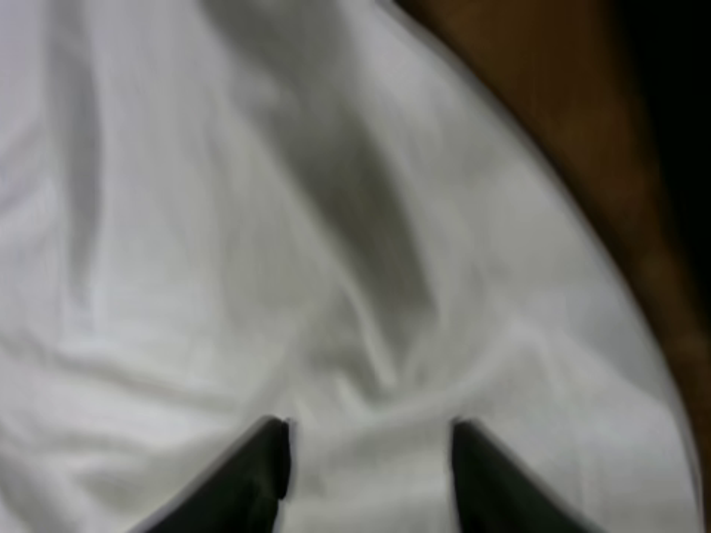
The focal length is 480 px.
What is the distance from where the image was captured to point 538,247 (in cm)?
11.7

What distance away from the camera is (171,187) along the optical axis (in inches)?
7.08

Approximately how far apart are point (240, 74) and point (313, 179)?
0.039 meters

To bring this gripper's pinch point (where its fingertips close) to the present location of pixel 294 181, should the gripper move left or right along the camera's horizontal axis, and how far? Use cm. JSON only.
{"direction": "left", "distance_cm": 2.2}

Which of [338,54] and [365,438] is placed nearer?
[338,54]

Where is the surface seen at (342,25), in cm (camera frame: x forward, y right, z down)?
(12.5, -0.3, -6.3)

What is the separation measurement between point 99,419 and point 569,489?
24.7 cm

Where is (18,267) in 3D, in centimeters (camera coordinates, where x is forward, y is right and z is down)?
(26.5, -18.3, 0.0)

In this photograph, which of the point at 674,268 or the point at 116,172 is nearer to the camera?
the point at 674,268

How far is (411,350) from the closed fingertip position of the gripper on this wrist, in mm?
54

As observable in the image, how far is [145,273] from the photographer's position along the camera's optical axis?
0.205m

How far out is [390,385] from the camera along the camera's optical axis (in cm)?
15.5

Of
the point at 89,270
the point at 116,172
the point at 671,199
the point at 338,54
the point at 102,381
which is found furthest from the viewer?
the point at 102,381

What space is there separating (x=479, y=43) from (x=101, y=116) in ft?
0.490

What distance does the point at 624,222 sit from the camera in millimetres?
105

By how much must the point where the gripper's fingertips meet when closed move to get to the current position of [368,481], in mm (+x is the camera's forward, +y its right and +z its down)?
(80, 2, 44)

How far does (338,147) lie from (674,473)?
4.80 inches

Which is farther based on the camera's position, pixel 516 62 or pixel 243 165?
pixel 243 165

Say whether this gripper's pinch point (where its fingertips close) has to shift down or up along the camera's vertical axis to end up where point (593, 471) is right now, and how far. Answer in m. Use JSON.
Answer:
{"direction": "down", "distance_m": 0.021}

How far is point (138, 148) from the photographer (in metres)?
0.183

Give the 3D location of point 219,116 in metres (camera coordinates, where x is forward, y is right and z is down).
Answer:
(0.157, -0.044, -0.049)

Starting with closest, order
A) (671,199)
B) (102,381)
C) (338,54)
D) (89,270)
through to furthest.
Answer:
1. (671,199)
2. (338,54)
3. (89,270)
4. (102,381)

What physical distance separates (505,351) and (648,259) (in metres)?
0.043

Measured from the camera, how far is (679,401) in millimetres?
111

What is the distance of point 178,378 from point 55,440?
0.162m

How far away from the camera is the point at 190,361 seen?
208 mm

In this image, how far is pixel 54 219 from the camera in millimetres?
230
